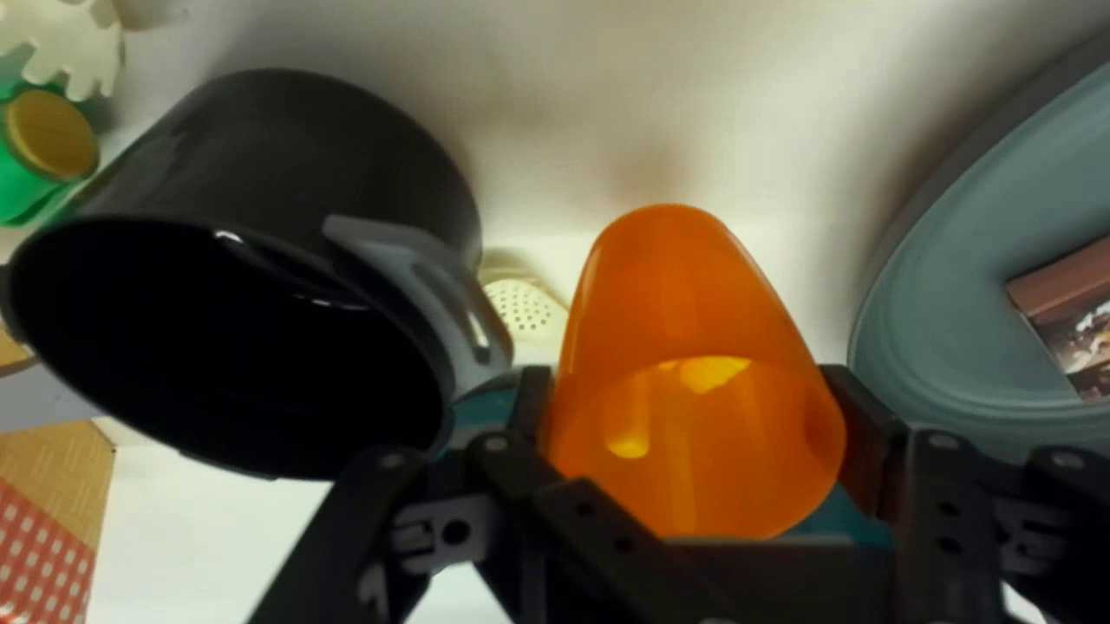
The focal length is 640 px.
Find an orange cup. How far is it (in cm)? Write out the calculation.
Pixel: (667, 286)
Edges: (562, 347), (833, 406)
Size in the image = sqrt((833 - 562)^2 + (406 - 347)^2) = 277 px
True size: about 6.2 cm
Distance from the camera = focal length * true size / size in the image = 640 * 6.2 / 277 = 14.3 cm
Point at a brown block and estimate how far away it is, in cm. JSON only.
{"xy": [1067, 299], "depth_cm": 22.9}
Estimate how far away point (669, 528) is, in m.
0.159
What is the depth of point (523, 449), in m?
0.118
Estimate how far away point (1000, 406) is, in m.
0.293
